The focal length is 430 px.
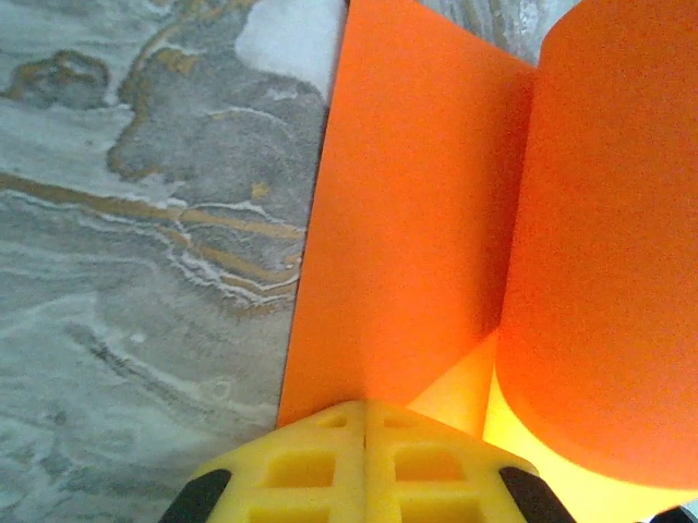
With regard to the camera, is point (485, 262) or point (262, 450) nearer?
point (262, 450)

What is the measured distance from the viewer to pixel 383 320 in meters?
0.087

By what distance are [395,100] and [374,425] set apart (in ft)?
0.192

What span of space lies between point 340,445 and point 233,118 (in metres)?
0.054

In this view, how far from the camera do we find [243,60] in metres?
0.061

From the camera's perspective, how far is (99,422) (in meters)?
0.063

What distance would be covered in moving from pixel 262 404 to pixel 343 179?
0.144 ft

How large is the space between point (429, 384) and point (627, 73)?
0.069 metres

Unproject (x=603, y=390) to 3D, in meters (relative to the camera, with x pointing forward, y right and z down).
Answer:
(0.068, 0.040, 0.021)

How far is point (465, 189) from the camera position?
0.295ft

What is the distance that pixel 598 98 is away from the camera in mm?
66

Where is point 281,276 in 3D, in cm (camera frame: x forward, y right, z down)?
(7.4, -1.3, 0.2)

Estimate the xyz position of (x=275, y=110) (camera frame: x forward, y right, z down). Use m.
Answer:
(0.066, -0.012, -0.023)

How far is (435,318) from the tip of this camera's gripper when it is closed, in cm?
2.8

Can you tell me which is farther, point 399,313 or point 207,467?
point 399,313

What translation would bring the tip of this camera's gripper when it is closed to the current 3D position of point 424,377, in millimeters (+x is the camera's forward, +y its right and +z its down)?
(2, 14, -9)

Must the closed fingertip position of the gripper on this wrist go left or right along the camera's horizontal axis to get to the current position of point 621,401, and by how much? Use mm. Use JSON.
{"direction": "right", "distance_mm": 40}

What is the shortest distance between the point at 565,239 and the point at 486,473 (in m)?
0.040

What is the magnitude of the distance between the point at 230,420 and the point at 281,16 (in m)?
0.067

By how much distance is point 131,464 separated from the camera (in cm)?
6.8

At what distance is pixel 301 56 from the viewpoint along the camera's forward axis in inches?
2.59

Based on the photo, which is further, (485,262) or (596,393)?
(485,262)

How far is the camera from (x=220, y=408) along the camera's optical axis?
0.244 feet

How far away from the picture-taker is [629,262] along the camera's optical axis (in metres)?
0.063
